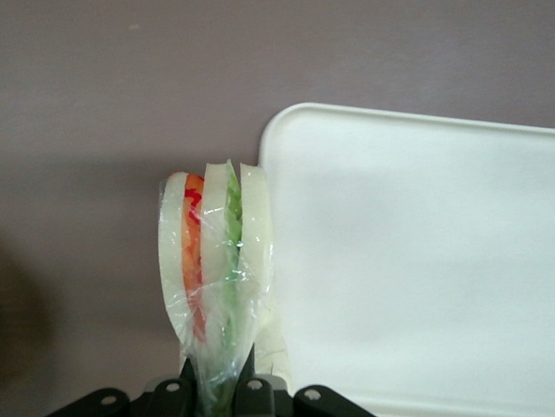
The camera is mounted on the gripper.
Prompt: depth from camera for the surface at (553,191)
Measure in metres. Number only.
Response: 0.295

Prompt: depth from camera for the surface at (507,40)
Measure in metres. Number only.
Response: 0.274

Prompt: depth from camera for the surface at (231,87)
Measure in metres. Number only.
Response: 0.281

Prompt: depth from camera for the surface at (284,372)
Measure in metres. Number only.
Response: 0.215

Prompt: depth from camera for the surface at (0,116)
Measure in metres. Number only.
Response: 0.285

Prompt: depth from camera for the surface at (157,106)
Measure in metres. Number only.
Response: 0.284

